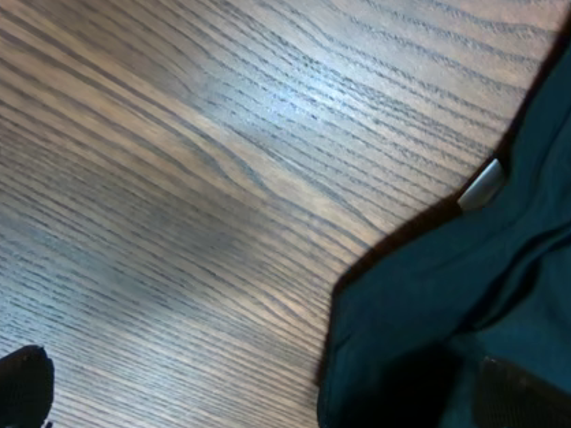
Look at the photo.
**Quick one: is the garment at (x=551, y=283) leftward of the tool tip? Return a boolean.**
False

**In the approach direction, what's the distance between the fingertips and the garment? In cm, please.**
Roughly 11.4 centimetres

